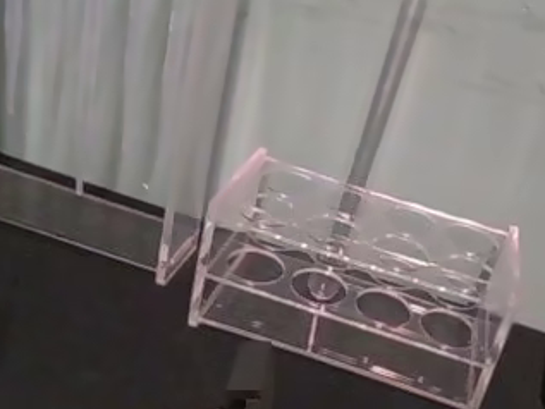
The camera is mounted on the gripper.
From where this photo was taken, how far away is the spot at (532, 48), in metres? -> approx. 0.340 m
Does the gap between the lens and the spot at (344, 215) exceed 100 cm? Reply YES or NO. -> NO
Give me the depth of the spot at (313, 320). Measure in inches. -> approx. 14.6 in
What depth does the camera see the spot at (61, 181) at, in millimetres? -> approx. 465 mm
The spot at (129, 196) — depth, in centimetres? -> approx. 46.2 cm
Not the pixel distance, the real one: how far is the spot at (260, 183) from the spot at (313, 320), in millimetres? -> approx. 87 mm
